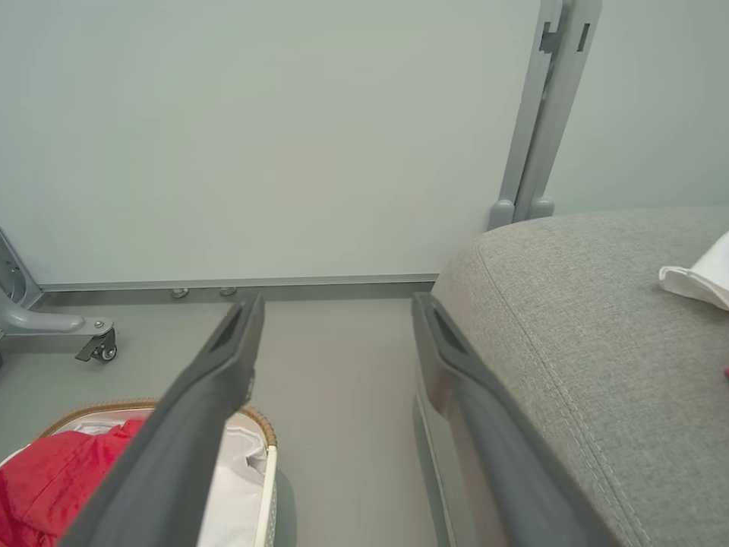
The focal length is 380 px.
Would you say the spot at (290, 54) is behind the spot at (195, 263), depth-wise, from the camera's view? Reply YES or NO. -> NO
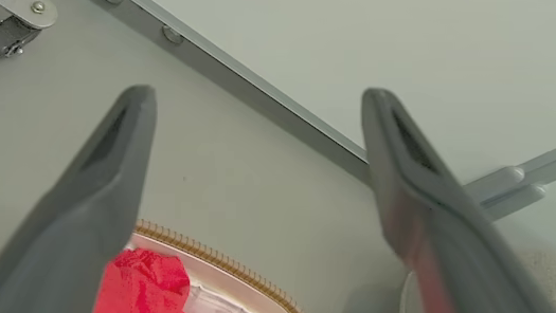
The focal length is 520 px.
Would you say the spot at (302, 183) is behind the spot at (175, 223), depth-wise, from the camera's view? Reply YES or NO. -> YES
